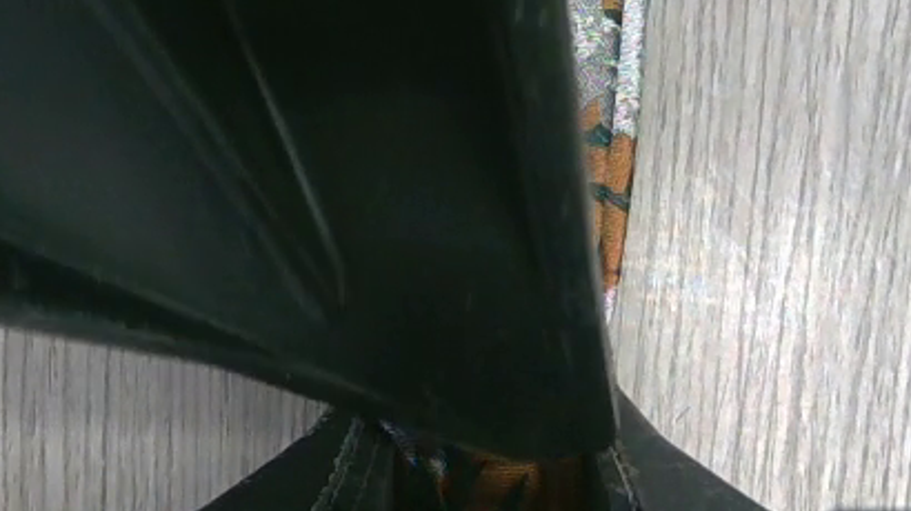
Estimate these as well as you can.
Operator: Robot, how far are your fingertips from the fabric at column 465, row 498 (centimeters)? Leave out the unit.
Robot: 2.3
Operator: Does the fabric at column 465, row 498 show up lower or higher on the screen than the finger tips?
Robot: lower
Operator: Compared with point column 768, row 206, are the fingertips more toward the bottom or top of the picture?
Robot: bottom
